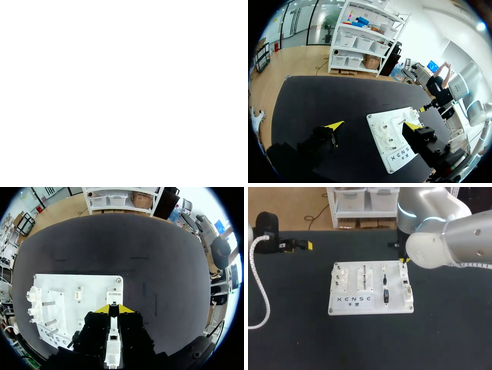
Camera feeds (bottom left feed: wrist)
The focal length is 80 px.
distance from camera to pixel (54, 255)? 18.6 centimetres
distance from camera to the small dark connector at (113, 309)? 10.0 centimetres
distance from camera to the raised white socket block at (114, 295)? 14.3 centimetres
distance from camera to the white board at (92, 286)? 16.6 centimetres
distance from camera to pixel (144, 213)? 104.0 centimetres
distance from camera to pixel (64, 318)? 14.6 centimetres
